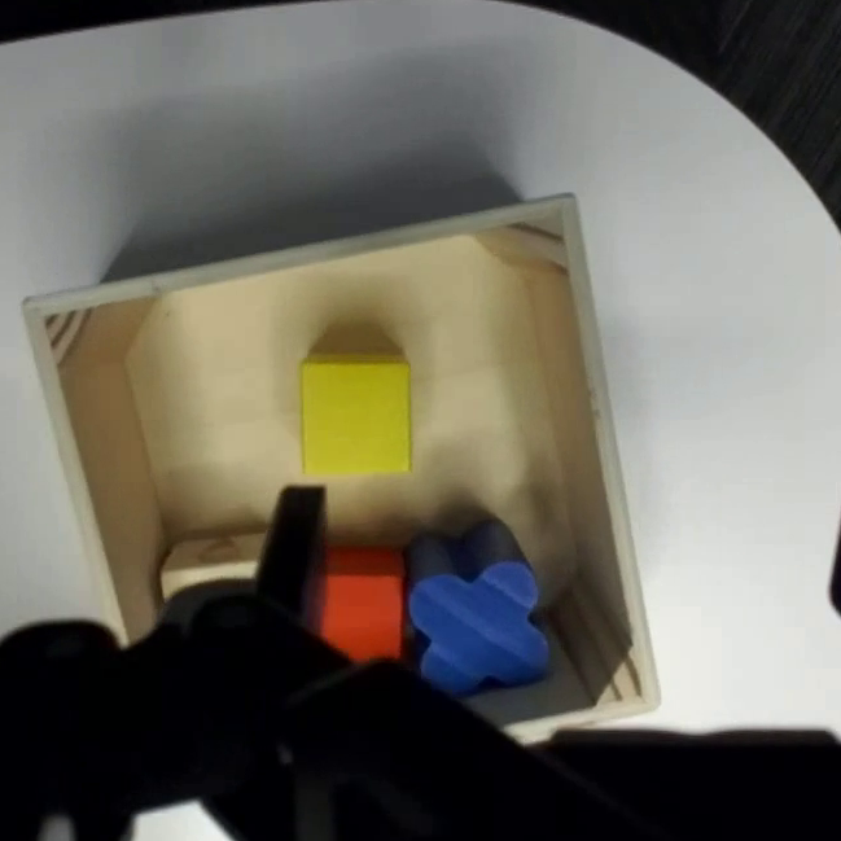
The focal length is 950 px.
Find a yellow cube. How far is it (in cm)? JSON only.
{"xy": [355, 417], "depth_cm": 25.9}
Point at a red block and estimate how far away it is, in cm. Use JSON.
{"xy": [364, 604], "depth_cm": 26.6}
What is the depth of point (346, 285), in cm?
28.2
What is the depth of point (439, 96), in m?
0.276
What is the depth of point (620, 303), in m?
0.290
